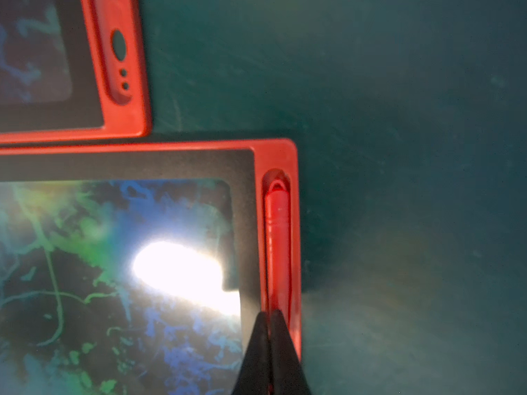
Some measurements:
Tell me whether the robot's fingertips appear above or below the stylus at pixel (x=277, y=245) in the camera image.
In the camera image, the robot's fingertips are below the stylus at pixel (x=277, y=245).

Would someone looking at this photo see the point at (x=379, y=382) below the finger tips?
Yes.

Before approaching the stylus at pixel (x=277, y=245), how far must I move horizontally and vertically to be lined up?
The offset is 0.004 m to the right and 0.036 m up.

